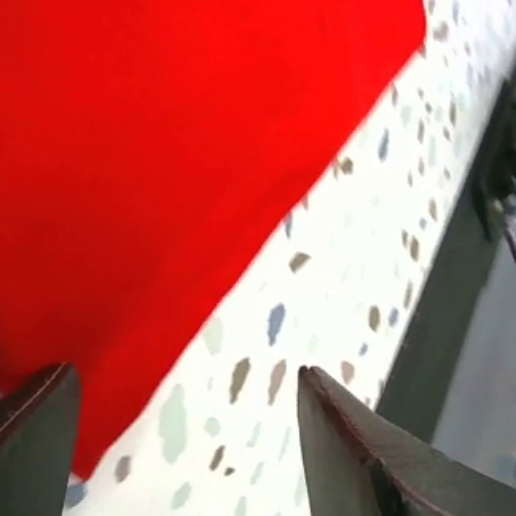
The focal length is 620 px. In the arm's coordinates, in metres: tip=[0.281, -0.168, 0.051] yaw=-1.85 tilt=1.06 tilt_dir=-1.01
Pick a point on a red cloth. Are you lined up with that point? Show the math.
Red cloth: pixel (56, 102)
Where the gripper would land if it went straight down: (89, 352)
Error right in the image: about -0.011 m
Error up in the image: about 0.065 m
Image right, in the arm's axes = (cos(yaw), sin(yaw)) = (cos(-1.85), sin(-1.85)) = (-0.276, -0.961)
Image up, in the arm's axes = (-sin(yaw), cos(yaw)) = (0.961, -0.276)
Move = error right * image right + error up * image up = -0.011 * (-0.276, -0.961) + 0.065 * (0.961, -0.276) = (0.066, -0.007) m
Target = tip + move = (0.281, -0.168) + (0.066, -0.007) = (0.347, -0.175) m
Length of the move = sqrt(0.066^2 + (-0.007)^2) = 0.066 m
Lined up (within 0.02 m)? 0.066 >= 0.02, so no
